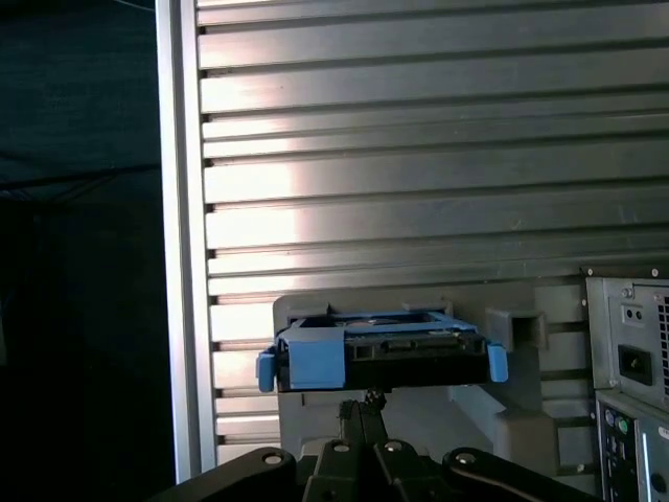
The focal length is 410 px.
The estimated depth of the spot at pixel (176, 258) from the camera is 35.2 cm.
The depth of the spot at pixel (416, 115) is 35.2 cm.
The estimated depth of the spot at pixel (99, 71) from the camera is 117.6 cm.
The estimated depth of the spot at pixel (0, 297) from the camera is 98.6 cm.
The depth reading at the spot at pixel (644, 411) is 28.2 cm.
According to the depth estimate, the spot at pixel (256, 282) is 35.2 cm from the camera.
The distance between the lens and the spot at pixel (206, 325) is 35.1 cm.
